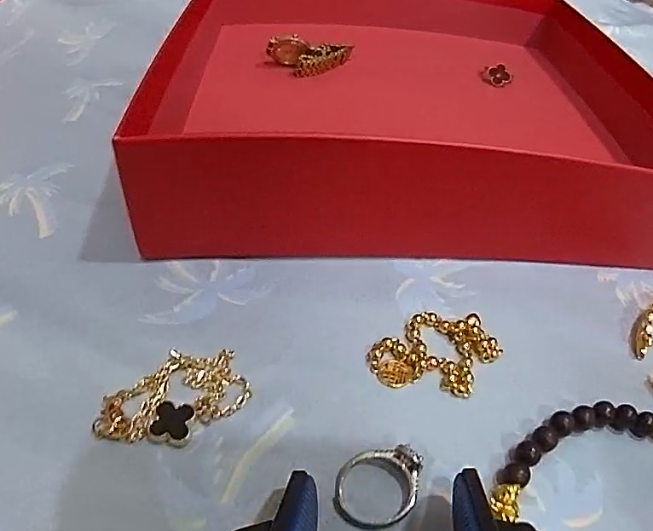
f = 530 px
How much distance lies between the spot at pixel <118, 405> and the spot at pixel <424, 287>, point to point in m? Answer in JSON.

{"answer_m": 0.105}

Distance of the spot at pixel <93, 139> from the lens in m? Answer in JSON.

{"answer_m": 0.236}

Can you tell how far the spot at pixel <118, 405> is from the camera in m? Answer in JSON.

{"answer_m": 0.137}

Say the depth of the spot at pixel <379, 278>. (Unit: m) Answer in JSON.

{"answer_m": 0.179}

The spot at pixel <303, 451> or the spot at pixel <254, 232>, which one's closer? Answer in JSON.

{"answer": "spot at pixel <303, 451>"}

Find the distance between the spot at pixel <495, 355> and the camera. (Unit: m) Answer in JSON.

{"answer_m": 0.156}

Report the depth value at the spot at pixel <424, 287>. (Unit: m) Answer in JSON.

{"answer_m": 0.177}

